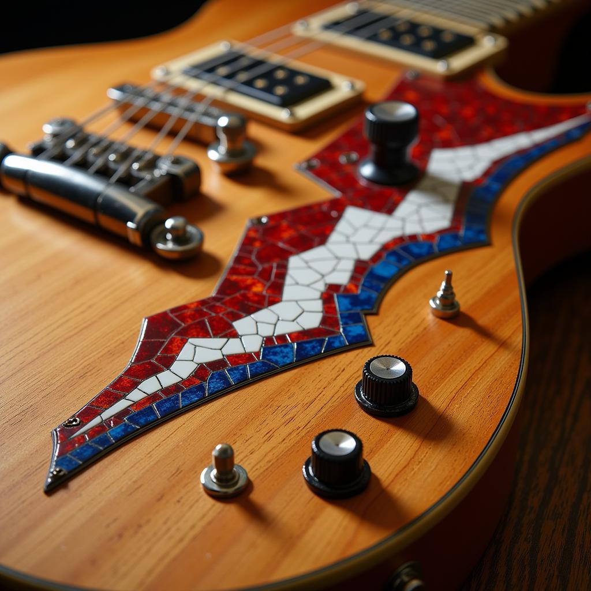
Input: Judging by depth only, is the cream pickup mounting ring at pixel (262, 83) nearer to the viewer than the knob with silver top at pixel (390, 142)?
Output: no
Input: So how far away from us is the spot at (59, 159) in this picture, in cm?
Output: I'd estimate 38.6 centimetres.
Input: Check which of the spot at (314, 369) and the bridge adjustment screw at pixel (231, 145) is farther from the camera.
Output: I think the bridge adjustment screw at pixel (231, 145).
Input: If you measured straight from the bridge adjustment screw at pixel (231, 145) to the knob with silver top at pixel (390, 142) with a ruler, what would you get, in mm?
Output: Around 57 millimetres.
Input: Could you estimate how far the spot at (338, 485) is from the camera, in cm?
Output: Somewhere near 28.4 centimetres.
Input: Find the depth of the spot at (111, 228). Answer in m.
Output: 0.361 metres or so.
